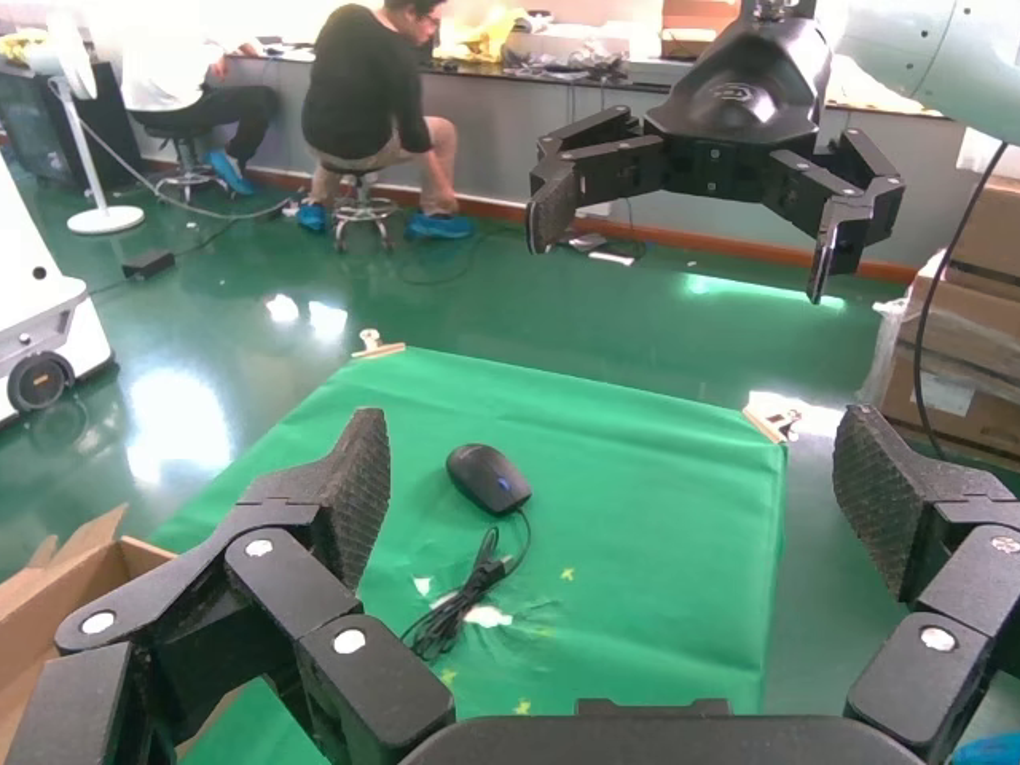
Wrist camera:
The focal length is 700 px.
Question: Give the depth of the mouse at pixel 486,477 relative to the camera.
1) 36.9 cm
2) 73.0 cm
3) 51.9 cm
Answer: 2)

Question: gripper aperture needed for the mouse at pixel 486,477?
1) 1.4 cm
2) 6.0 cm
3) 2.3 cm
4) 3.7 cm
Answer: 2)

